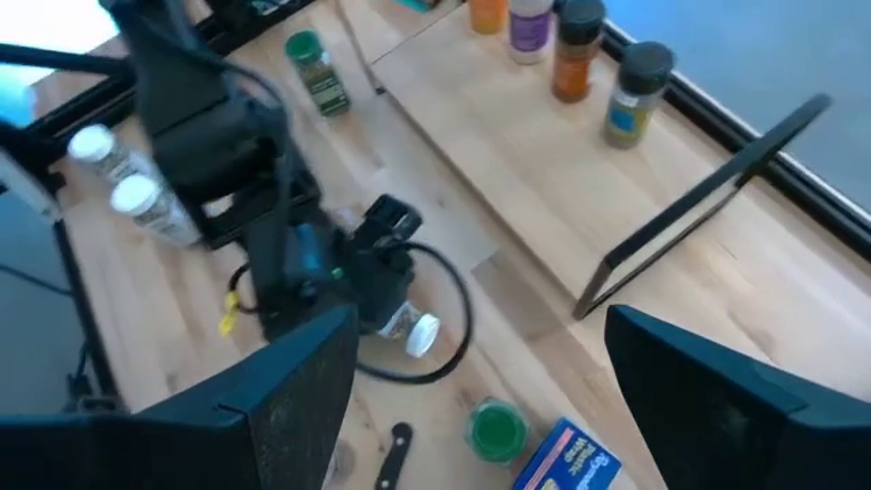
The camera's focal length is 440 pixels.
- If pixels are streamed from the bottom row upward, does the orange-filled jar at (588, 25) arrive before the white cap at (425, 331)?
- no
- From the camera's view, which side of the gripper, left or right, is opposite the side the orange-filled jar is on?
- left
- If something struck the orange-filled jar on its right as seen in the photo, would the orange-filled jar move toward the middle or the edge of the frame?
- the middle
